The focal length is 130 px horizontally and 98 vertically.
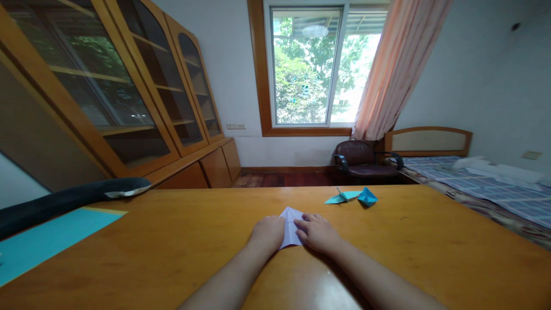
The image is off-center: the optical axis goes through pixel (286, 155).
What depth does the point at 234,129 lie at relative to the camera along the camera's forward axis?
177.3cm

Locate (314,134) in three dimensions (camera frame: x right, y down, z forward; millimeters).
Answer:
(396, -384, 1882)

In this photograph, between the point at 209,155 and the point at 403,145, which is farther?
the point at 403,145

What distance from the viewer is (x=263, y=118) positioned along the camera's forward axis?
5.357 ft

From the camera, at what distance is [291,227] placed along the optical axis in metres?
0.41

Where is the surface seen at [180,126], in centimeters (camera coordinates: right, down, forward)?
(-137.4, -48.6, 174.5)

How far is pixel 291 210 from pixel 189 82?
58.69 inches

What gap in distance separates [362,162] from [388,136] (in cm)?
50.9

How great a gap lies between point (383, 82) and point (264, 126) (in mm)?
1415

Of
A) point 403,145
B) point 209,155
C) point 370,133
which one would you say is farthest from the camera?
point 403,145

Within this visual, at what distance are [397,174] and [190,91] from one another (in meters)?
2.15

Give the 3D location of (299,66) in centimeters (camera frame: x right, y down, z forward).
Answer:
(49.4, -442.0, 504.3)

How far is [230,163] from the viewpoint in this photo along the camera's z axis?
1.60m

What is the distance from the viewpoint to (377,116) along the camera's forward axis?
1.56 meters

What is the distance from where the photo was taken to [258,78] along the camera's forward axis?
4.692 feet

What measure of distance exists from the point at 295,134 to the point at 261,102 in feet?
2.18

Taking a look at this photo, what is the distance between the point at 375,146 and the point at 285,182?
132.3 centimetres

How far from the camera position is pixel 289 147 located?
190.9 cm

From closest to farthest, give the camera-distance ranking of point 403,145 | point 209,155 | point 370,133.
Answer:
point 209,155, point 370,133, point 403,145

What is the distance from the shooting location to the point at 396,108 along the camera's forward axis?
1523mm

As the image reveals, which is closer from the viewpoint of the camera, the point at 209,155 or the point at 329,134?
the point at 209,155

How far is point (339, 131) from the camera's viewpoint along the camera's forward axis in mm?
1832

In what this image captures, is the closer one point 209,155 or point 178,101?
point 209,155
